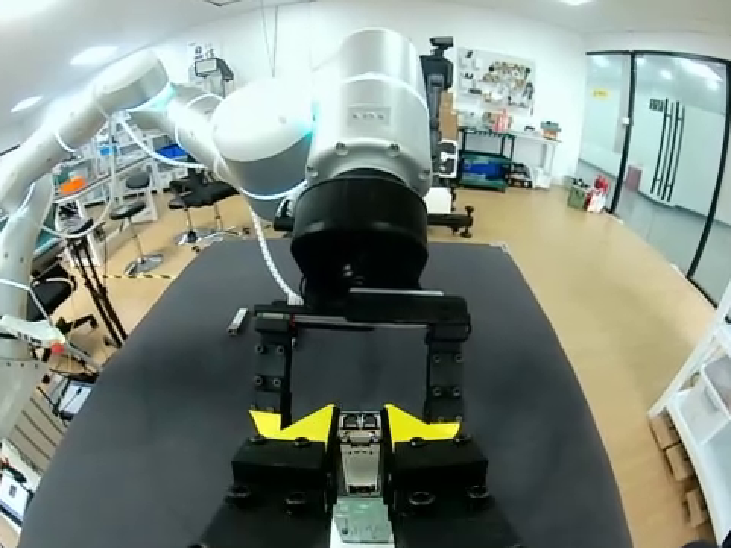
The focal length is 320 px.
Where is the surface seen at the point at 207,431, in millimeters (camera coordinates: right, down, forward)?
(-179, 174, 297)

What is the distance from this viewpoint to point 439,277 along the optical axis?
554mm

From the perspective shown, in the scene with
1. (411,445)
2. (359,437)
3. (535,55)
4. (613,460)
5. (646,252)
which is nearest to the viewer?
(411,445)

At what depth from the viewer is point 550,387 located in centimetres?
33.5

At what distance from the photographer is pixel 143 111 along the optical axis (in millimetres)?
396

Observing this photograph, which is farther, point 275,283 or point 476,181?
point 476,181

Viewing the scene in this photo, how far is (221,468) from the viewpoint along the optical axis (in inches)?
10.24

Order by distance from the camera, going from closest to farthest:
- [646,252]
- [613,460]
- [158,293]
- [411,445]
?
[411,445]
[613,460]
[158,293]
[646,252]

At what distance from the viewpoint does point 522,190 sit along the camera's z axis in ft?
11.891

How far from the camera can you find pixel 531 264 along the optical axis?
2.071 meters

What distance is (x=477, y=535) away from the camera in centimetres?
5.0

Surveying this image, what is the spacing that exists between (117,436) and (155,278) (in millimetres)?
2213

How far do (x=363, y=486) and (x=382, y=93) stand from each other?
0.795 ft

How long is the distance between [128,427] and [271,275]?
0.361 metres

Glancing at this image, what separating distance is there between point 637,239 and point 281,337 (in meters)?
3.861

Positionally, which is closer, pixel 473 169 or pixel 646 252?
pixel 646 252

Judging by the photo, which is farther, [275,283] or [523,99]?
[523,99]

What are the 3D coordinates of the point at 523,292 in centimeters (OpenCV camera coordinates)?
(27.5, 2.9, 51.2)

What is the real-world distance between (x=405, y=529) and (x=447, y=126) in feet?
10.557

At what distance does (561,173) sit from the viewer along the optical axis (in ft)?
12.758

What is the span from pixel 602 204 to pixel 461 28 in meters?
2.819

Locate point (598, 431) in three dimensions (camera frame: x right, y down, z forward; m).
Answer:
(0.272, 0.180, 0.267)

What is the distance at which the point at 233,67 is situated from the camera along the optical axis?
337.2 cm
